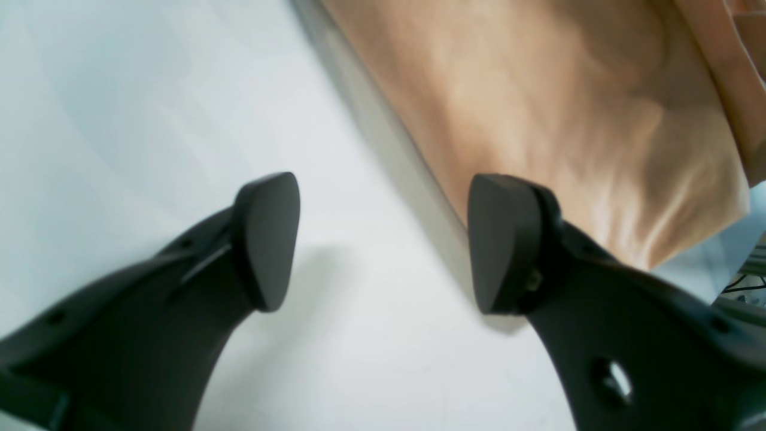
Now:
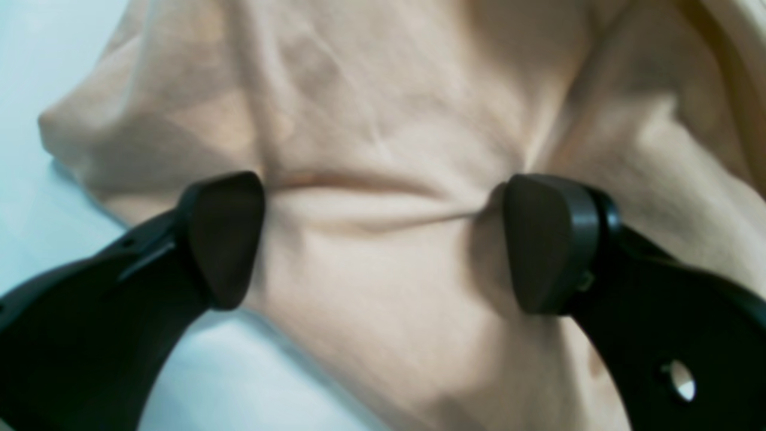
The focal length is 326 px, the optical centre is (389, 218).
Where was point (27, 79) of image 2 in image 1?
out of view
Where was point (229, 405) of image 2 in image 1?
[343, 222]
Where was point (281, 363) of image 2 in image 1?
[395, 199]
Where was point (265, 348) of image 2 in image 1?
[387, 185]
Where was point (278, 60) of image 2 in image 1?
out of view
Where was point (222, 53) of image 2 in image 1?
out of view
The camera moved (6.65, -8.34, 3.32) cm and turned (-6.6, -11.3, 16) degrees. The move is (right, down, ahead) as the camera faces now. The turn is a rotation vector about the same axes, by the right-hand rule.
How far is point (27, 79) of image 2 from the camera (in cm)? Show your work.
Match in image 1: out of view, so can't triangulate
Estimated depth: about 10.9 cm
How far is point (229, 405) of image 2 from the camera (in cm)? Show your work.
Match in image 1: (343, 222)
Lens distortion: small
Without the rotation = (343, 222) rotated by (6.6, 11.3, -16) degrees = (404, 188)
Shift in y = 188 - 405 = -217 px
Pixels from centre = 188 - 218 = -30 px
Depth = (focal length * move down - pixels from centre * move ahead) / shift = (326 * (-8.34) - (-30) * 3.32) / (-217) = (-2718.84 - (-99.6)) / (-217) = -2619.24 / (-217) = 12.1 cm
